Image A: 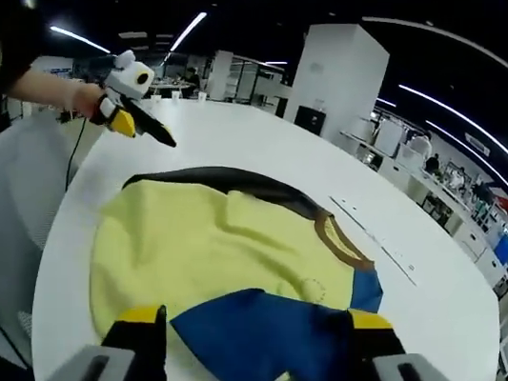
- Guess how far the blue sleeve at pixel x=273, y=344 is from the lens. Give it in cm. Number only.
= 13.0
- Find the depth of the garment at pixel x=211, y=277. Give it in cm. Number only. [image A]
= 19.5
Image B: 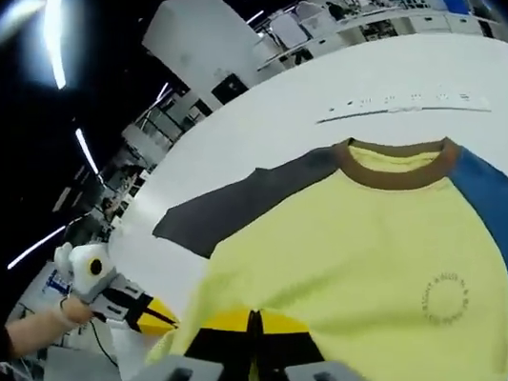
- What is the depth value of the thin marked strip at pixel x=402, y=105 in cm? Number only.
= 20.2
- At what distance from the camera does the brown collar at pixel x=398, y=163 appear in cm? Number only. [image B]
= 15.1
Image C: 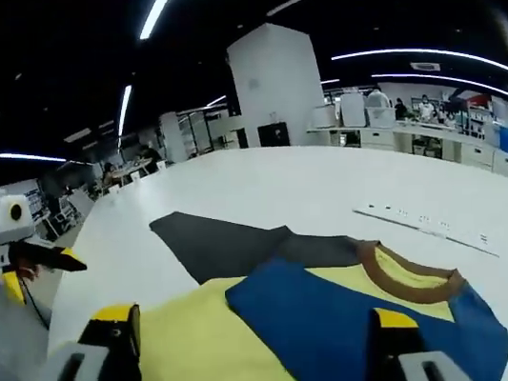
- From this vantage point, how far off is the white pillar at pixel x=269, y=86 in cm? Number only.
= 260.6
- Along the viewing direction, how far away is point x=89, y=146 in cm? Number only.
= 423.0
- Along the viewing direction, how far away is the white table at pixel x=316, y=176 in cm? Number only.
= 54.1
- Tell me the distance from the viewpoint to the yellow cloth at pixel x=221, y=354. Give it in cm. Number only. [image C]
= 12.6
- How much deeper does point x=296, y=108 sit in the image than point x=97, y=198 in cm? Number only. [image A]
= 275.0
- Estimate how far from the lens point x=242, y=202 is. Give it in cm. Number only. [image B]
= 28.5
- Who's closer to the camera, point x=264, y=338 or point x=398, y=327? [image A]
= point x=264, y=338
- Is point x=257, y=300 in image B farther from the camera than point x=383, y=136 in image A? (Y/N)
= N
